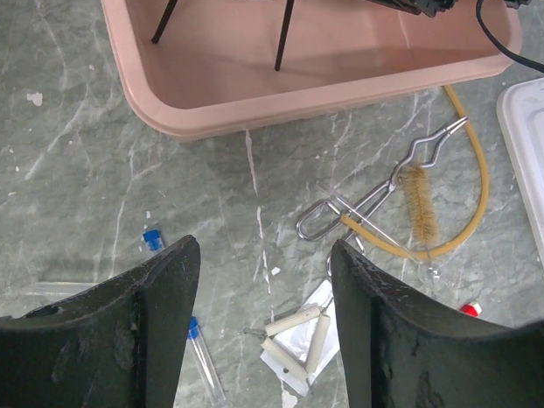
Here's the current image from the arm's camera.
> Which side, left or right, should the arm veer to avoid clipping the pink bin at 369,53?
left
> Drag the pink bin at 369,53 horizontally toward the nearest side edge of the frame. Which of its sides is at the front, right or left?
right
